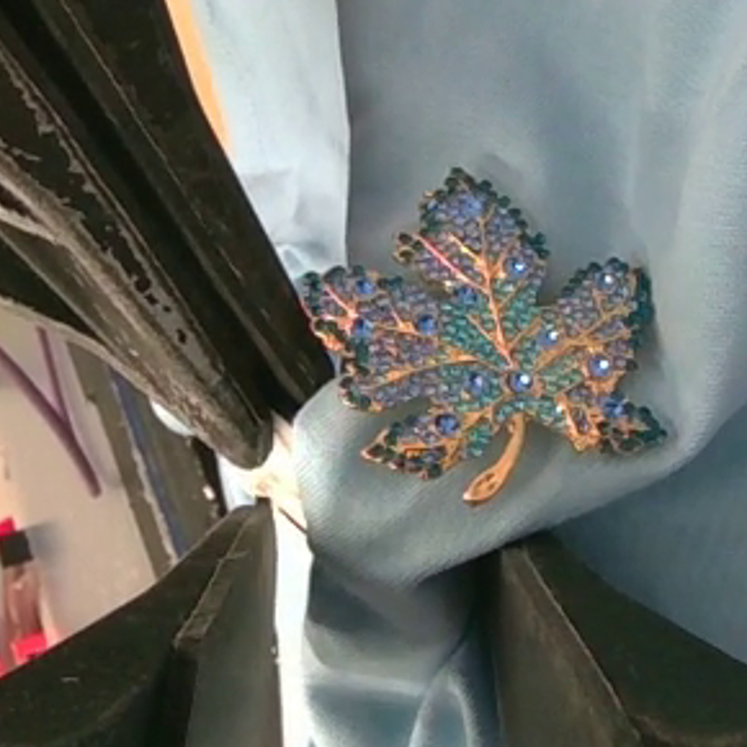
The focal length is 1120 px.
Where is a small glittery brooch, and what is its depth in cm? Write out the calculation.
Position in the image: (454, 346)
Edges: (344, 391), (643, 272)
Size in the image = √((643 − 344)² + (391 − 272)²) = 322 px
True size ≈ 3.7 cm
Depth = focal length × true size ÷ size in the image = 1120 × 3.7 ÷ 322 = 12.9 cm
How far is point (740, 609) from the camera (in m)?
0.14
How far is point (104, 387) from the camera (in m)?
0.54
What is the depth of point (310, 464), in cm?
12.9
